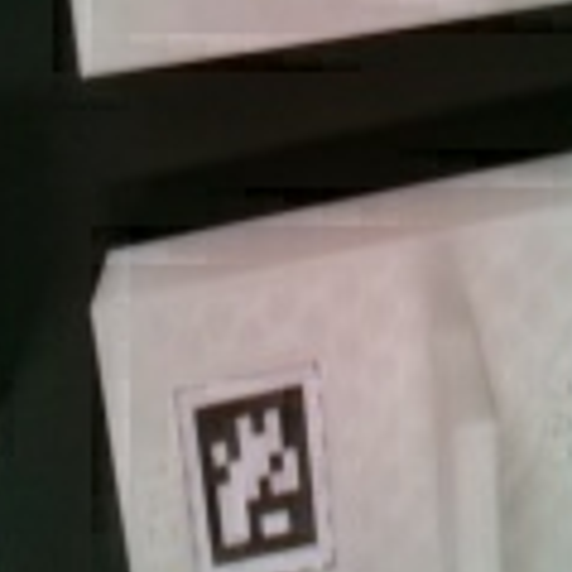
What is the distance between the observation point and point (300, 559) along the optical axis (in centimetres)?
14.7

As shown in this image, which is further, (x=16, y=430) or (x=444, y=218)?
(x=16, y=430)

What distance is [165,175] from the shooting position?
0.461 feet

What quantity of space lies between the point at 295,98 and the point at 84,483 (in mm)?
63

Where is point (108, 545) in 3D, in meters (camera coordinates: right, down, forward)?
(-0.036, 0.030, 0.162)

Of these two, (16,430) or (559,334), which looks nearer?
(559,334)

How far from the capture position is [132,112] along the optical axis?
0.137m

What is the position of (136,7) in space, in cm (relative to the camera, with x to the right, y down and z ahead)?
(-2.4, -2.5, 12.0)

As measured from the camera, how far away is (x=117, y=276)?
13.8 cm

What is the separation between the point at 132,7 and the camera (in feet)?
0.393

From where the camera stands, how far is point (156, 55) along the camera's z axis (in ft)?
0.399

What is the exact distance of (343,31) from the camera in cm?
12.0

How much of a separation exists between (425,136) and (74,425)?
0.076 m

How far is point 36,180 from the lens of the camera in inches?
5.56

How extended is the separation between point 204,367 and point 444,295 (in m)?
0.043

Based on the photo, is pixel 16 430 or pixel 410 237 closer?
pixel 410 237

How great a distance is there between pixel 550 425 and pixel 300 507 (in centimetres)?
4.7

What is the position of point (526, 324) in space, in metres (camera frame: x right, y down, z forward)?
(0.043, 0.004, 0.133)

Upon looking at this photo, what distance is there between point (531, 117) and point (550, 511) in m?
0.042

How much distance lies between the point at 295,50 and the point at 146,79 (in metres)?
0.027

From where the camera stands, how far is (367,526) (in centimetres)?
14.4
